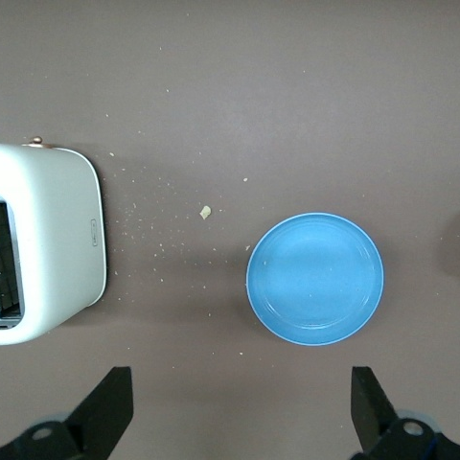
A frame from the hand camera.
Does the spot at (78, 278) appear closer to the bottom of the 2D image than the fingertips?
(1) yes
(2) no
2
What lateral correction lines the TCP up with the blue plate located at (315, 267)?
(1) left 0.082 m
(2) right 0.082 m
2
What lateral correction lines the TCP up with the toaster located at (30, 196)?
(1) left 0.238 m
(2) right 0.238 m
1
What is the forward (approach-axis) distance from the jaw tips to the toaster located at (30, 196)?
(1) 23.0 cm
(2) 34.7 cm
1
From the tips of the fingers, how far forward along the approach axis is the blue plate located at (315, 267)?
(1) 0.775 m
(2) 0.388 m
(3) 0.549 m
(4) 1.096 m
2
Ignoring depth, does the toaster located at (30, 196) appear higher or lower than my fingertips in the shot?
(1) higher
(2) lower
1
